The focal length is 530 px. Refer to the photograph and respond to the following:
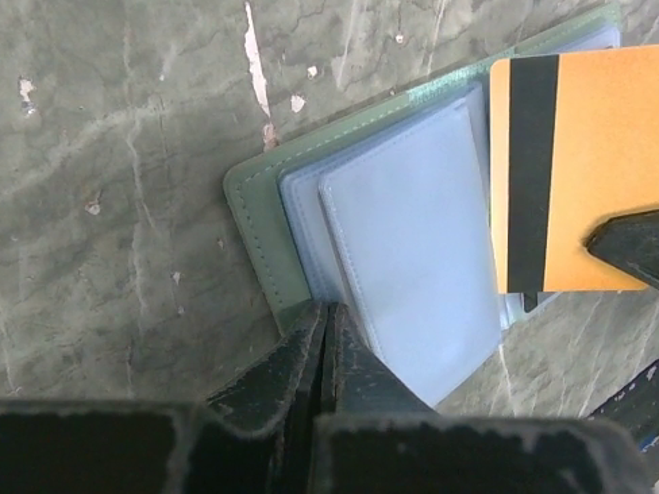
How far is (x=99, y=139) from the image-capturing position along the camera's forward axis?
0.112 m

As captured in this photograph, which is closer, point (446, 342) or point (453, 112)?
point (453, 112)

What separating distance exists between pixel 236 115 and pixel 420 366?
0.096 meters

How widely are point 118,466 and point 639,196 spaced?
0.547 ft

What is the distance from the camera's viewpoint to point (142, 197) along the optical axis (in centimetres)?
12.1

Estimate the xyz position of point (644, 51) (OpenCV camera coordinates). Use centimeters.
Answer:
(8.2, -5.0, 13.3)

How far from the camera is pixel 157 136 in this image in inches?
4.66

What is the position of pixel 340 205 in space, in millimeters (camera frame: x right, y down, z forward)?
(3, -10, 135)

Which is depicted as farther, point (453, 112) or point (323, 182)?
point (453, 112)

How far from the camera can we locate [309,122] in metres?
0.137

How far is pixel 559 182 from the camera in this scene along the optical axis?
15.9 cm

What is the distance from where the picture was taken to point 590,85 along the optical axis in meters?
0.141

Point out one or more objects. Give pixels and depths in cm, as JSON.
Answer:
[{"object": "gold-yellow card", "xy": [596, 161], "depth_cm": 15.2}]

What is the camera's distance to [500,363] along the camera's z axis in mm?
217

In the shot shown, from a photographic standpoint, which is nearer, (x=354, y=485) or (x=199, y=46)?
(x=354, y=485)

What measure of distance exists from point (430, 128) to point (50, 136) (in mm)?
93

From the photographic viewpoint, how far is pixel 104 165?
4.50 inches
